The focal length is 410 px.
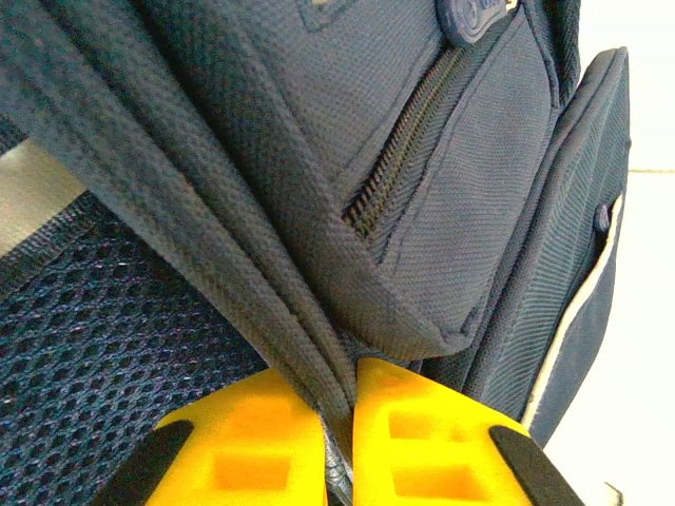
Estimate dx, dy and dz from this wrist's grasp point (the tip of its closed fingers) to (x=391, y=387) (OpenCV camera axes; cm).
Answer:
(0.9, -0.5, -1.9)

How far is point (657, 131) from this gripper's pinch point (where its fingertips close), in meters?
0.657

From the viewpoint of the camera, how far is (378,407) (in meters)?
0.069

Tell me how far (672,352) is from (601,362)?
82mm

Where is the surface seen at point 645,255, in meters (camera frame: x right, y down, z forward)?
(0.455, 0.007, 0.600)

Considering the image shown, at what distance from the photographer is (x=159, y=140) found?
0.199ft

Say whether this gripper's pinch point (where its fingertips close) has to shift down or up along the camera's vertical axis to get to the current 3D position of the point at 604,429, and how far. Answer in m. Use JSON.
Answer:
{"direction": "down", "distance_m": 0.211}

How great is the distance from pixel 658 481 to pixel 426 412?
2.078 ft

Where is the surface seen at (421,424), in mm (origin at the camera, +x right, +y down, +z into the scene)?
(15, 30, 71)

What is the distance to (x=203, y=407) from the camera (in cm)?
6.8

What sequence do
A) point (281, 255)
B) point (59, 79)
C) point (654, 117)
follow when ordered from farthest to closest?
point (654, 117)
point (281, 255)
point (59, 79)

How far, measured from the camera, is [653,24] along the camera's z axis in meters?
0.415

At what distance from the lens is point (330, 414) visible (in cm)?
7.6

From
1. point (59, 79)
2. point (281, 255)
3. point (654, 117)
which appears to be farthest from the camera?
point (654, 117)

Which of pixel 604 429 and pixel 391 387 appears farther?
pixel 604 429

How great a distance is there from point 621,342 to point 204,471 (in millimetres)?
677

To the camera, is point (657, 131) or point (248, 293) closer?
point (248, 293)

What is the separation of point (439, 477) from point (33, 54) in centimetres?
7.8

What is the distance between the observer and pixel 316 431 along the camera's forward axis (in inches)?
2.47

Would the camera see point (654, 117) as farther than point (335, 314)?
Yes

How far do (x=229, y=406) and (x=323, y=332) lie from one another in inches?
0.80

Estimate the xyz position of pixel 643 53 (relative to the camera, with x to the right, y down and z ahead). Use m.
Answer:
(0.337, -0.217, 0.448)

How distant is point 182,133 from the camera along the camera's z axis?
0.061 m

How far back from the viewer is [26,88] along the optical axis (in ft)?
0.168

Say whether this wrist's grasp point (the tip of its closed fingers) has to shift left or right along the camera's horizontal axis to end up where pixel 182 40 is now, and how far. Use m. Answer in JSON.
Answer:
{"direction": "left", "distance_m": 0.024}

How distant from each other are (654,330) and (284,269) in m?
0.671

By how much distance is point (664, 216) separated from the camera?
604 millimetres
